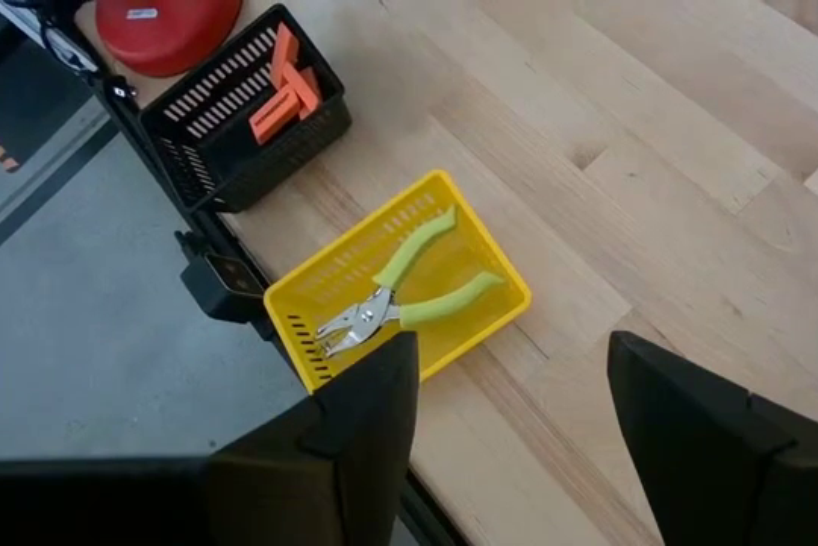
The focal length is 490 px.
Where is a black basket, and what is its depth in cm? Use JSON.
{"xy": [211, 112], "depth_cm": 42.9}
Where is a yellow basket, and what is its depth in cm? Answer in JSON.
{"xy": [329, 282], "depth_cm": 36.0}
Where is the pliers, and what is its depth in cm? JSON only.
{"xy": [362, 319], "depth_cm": 33.4}
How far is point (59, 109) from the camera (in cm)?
49.6
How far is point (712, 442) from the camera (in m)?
0.068
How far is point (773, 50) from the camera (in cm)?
35.6
